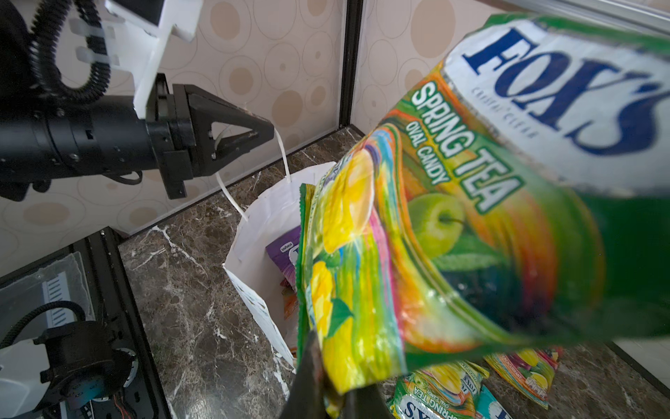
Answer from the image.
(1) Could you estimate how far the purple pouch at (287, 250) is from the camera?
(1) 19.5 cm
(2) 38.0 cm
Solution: (2)
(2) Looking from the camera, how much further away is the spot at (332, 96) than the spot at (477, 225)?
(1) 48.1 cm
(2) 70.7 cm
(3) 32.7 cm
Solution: (2)
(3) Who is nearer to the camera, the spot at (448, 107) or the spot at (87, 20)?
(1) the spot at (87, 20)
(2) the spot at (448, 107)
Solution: (2)
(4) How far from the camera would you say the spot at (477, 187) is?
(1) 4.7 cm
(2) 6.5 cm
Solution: (2)
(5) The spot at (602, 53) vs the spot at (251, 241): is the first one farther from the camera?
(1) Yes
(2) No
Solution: (2)
